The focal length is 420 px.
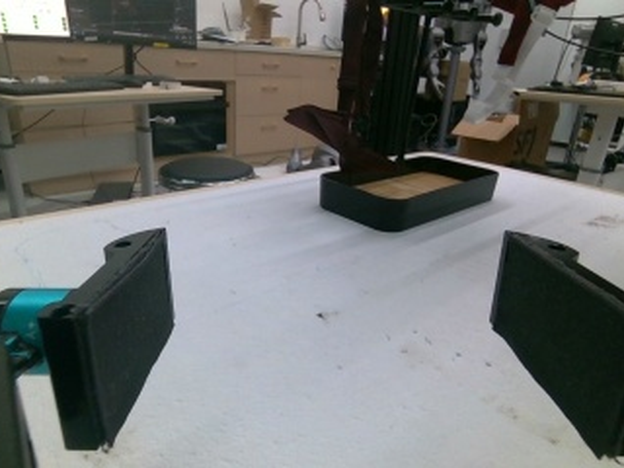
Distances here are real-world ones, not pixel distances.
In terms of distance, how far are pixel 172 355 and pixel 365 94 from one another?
27.0 centimetres

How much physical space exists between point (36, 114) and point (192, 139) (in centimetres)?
94.9

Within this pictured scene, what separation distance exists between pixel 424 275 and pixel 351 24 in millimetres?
208

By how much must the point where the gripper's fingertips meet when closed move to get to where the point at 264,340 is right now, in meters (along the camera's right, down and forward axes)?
(-0.029, 0.048, 0.105)

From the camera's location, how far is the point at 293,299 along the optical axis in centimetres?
25.9

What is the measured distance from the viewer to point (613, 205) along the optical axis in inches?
19.69

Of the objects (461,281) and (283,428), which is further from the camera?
(461,281)

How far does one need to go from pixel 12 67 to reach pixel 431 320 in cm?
245.0

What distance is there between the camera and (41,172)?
1.617 metres

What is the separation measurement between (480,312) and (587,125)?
4.082 m

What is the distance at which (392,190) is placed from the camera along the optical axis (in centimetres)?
46.3

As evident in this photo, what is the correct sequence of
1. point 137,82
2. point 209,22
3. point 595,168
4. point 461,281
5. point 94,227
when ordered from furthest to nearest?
1. point 209,22
2. point 595,168
3. point 137,82
4. point 94,227
5. point 461,281

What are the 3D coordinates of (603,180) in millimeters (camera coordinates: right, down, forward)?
(1300, -240, 1947)

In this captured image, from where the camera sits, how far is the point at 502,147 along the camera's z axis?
2193 millimetres

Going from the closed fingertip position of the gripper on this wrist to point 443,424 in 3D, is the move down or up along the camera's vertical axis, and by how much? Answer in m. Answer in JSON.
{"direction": "down", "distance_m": 0.071}

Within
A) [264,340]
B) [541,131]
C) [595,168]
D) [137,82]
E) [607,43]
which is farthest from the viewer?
[607,43]

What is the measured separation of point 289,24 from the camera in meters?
3.199

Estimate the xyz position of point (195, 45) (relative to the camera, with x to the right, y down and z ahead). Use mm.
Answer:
(-520, -840, 1859)

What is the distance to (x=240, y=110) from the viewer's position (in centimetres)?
292.3

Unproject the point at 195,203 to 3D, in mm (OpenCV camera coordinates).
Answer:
(-113, -29, 407)

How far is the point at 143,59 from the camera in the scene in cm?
237.1

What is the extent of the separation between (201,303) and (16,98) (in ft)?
4.028

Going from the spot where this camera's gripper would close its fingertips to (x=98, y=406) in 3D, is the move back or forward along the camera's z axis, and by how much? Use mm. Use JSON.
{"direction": "back", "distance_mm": 48}

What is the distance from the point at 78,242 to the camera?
1.017 feet

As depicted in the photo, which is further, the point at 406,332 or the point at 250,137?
the point at 250,137

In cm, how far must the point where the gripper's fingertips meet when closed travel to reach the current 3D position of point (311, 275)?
17.5

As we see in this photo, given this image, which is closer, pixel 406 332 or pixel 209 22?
pixel 406 332
